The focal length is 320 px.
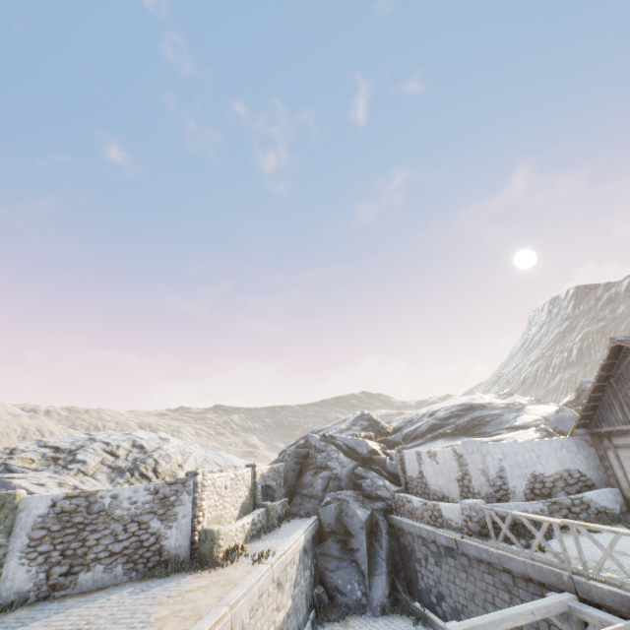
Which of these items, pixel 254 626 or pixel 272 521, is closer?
pixel 254 626

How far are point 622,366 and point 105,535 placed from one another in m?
19.5

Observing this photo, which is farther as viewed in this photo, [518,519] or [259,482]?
[259,482]

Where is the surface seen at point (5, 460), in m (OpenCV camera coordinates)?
(-16.43, 7.71, 16.72)

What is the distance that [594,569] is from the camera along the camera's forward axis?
7.20 metres

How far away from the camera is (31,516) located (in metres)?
10.6

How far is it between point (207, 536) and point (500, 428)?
853 inches

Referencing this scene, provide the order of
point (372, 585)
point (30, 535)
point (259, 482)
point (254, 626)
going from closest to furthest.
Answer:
1. point (254, 626)
2. point (30, 535)
3. point (372, 585)
4. point (259, 482)

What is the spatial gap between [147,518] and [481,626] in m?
11.1

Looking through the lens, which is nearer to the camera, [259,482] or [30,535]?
[30,535]

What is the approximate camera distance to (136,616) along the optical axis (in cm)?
805

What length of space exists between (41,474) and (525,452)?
2128 centimetres

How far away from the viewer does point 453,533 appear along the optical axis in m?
12.1

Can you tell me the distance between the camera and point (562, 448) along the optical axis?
12.8 m

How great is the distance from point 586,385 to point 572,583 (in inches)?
1075

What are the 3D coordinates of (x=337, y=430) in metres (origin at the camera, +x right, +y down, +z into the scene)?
(1.87, 9.74, 26.53)

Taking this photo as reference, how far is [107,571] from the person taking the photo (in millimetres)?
10773

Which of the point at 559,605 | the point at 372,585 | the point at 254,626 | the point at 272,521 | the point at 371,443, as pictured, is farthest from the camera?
the point at 371,443

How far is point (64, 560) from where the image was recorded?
10.5 meters

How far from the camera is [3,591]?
971cm

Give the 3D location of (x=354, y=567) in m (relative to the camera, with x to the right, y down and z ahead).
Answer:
(1.92, 12.17, 15.19)

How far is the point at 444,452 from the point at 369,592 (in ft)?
23.7

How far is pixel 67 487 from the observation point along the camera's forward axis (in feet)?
45.4
